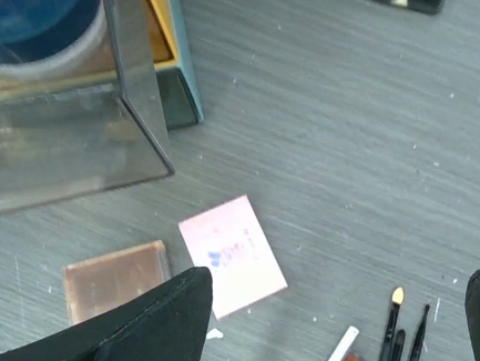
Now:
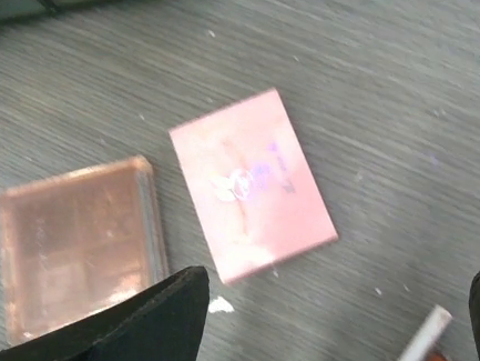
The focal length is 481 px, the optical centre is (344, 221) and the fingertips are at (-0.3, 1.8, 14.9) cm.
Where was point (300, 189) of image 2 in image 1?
[263, 257]
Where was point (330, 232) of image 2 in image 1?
[283, 283]
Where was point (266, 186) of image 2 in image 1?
[241, 256]
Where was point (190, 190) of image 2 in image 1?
[192, 260]
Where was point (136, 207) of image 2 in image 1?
[157, 273]
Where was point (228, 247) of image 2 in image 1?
[219, 296]
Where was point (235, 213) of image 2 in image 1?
[222, 273]
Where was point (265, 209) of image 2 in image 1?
[241, 270]
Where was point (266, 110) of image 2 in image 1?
[240, 208]
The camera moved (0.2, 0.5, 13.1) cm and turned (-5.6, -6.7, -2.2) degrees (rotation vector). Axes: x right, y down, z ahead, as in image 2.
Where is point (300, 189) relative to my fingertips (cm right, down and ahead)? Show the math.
In image 1: (263, 257)
Lens distortion: small
Without the rotation = (263, 257) rotated by (5.6, 6.7, 2.2) degrees = (320, 208)
Shift in x = 320 - 300 = 20 px
Pixels from centre = 320 - 344 = -24 px
Depth = (focal length * move right - pixels from centre * move ahead) / shift = (481 * 0.2 - (-24) * 13.1) / 20 = (96.2 - (-314.4)) / 20 = 410.6 / 20 = 20.5 cm
Right of the camera = (x - centre x) * depth / focal length = (300 - 344) * 20.5 / 481 = -1.9 cm
Down from the camera = (y - centre y) * depth / focal length = (189 - 221) * 20.5 / 481 = -1.4 cm
Offset = (right, down, depth) - fingertips = (-1.9, -1.4, 20.5) - (-0.3, 1.8, 14.9) = (-1.6, -3.2, 5.6) cm
Between the fingers? no
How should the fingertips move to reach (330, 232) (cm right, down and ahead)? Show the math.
In image 1: (283, 283)
Lens distortion: small
Without the rotation = (283, 283) rotated by (5.6, 6.7, 2.2) degrees = (338, 234)
Shift in x = 338 - 330 = 8 px, too small to triangulate
Depth ~ 19.9 cm
Right of the camera = (x - centre x) * depth / focal length = (330 - 344) * 19.9 / 481 = -0.6 cm
Down from the camera = (y - centre y) * depth / focal length = (232 - 221) * 19.9 / 481 = 0.5 cm
Offset = (right, down, depth) - fingertips = (-0.6, 0.5, 19.9) - (-0.3, 1.8, 14.9) = (-0.3, -1.3, 5.0) cm
Between the fingers? no
